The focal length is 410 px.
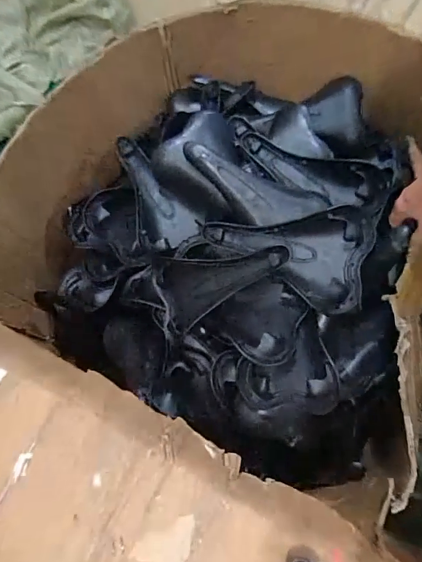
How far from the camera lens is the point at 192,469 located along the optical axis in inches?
17.75

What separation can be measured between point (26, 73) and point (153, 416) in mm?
1281

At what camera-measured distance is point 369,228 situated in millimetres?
606

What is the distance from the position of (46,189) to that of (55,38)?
849 millimetres

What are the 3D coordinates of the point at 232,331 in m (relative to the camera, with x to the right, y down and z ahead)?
(0.035, 0.082, 0.666)

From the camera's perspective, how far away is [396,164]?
85.0 cm

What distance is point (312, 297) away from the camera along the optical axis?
60.0cm

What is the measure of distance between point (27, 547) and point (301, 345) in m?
0.43

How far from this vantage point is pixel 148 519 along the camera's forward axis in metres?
0.44

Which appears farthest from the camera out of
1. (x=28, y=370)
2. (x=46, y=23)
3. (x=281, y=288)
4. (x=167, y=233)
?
(x=46, y=23)

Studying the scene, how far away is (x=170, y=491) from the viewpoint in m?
0.44

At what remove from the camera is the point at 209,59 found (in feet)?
2.88

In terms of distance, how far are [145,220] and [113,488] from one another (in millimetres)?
451

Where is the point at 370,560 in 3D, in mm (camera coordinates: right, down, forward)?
(169, 296, 432)

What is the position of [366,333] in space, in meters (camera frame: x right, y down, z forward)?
(0.286, 0.095, 0.749)

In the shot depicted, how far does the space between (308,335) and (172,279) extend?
0.787ft

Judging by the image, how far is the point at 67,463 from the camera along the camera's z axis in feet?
1.50

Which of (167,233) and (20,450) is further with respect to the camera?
(167,233)

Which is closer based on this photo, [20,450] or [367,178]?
[20,450]

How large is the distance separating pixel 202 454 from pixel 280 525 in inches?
4.35

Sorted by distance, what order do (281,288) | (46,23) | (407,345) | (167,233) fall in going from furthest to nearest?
(46,23)
(167,233)
(281,288)
(407,345)

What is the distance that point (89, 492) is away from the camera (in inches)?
17.61
